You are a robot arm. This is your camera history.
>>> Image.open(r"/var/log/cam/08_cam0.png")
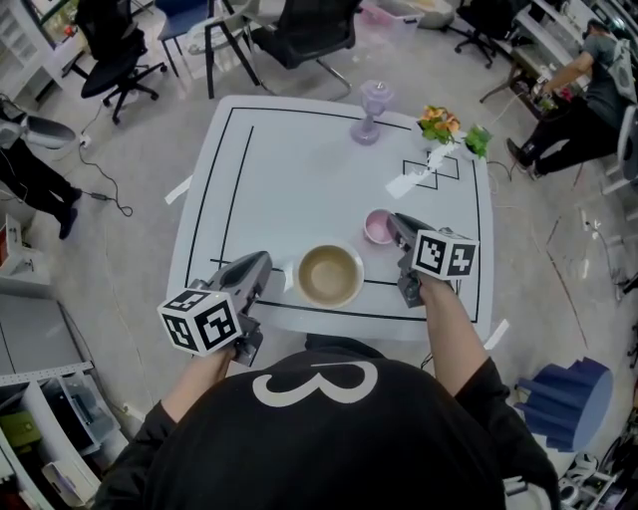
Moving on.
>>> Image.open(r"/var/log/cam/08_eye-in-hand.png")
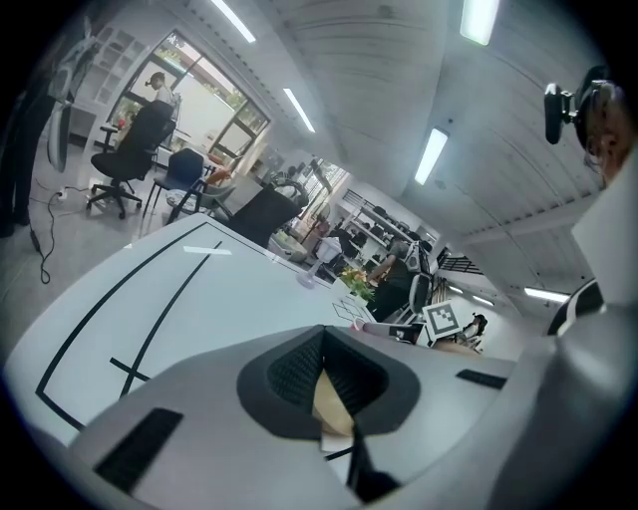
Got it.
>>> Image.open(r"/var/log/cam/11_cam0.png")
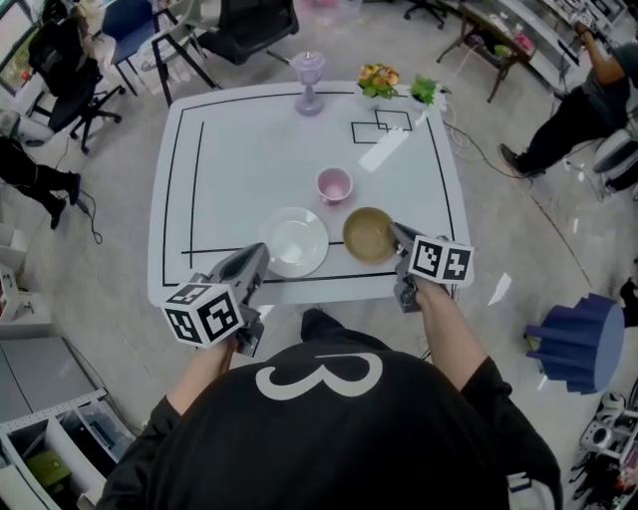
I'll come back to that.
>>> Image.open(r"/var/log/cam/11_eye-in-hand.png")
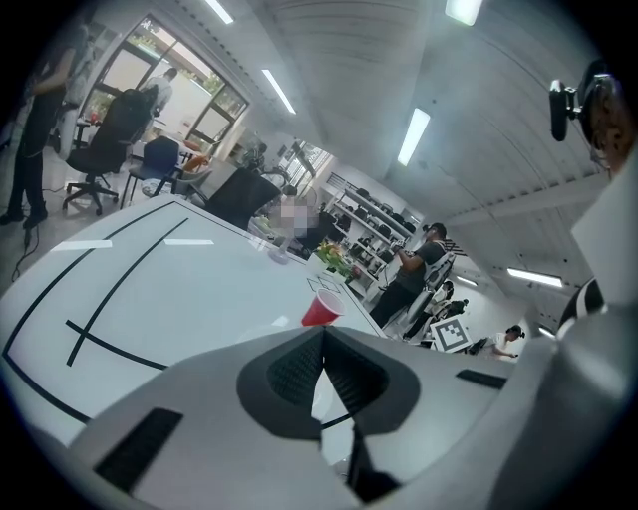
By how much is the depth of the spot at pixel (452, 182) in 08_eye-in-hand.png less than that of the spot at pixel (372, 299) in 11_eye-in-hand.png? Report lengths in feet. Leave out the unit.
6.1

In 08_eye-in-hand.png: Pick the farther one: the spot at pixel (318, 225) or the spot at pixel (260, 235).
spot at pixel (318, 225)

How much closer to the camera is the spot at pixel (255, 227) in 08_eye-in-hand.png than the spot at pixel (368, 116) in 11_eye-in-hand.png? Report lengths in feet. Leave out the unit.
2.7

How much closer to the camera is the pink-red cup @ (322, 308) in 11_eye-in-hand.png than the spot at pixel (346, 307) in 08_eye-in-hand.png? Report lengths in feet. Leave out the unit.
1.0

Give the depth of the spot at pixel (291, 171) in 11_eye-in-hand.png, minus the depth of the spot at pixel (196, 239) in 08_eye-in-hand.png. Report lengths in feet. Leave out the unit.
12.7

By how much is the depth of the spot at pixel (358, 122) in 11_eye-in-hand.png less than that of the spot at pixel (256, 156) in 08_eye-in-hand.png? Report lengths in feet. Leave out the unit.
4.2

